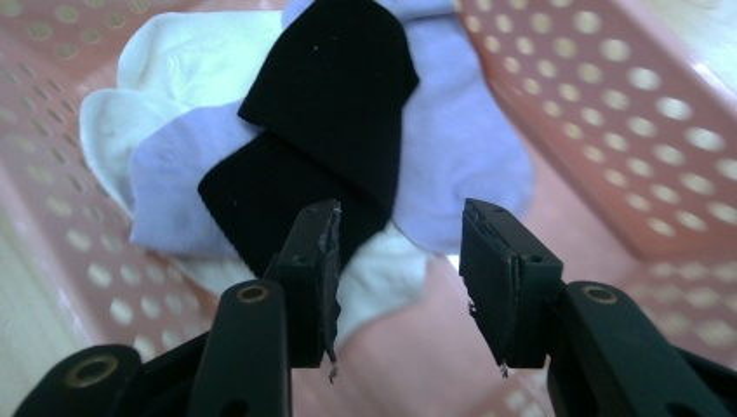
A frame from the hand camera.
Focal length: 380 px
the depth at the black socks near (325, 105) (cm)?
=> That's 18.1 cm.
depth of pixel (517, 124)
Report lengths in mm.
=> It's about 206 mm away.
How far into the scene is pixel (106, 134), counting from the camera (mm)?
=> Roughly 184 mm from the viewpoint.
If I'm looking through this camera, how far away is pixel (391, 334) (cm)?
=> That's 18.7 cm.
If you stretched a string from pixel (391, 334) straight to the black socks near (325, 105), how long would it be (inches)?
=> About 4.6 in.
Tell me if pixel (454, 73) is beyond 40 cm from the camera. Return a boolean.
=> false
